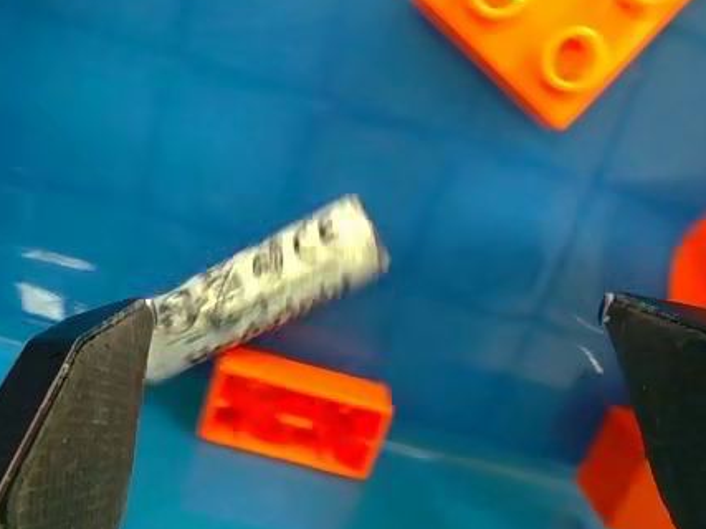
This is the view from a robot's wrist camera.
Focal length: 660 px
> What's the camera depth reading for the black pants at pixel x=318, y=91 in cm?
Black pants not visible.
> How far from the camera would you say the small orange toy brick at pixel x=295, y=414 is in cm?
12
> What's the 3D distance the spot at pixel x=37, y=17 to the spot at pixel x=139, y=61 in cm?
2
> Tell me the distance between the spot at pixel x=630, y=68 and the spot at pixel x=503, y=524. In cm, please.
8
